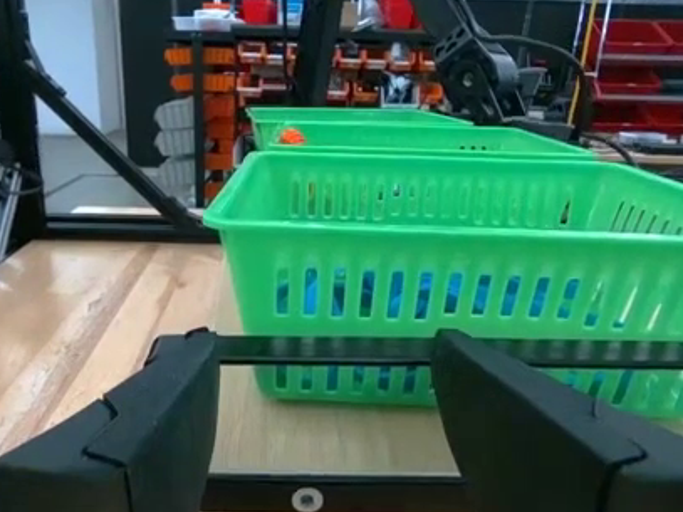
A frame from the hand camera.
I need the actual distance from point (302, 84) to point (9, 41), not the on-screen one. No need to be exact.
37 centimetres
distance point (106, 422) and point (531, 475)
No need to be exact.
6 centimetres
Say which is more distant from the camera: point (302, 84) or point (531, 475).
point (302, 84)
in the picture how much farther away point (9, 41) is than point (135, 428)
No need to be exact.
55 centimetres
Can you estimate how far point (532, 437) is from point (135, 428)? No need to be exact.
5 centimetres
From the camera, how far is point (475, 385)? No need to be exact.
9 centimetres
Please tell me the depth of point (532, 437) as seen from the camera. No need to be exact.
8 centimetres
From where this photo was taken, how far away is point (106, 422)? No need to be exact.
6 centimetres
